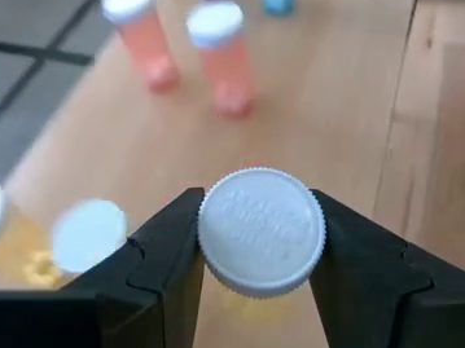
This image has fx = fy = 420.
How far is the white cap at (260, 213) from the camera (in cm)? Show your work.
Actual size ≈ 2.6 cm
Edge pixels: (260, 168), (260, 296)
Apparent size = 296 - 168 = 128 px
Distance from the camera = focal length × actual size / apparent size = 420 × 2.6 / 128 = 8.5 cm
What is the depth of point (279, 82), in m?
0.240
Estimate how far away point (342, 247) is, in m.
0.080
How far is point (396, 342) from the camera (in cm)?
6.2
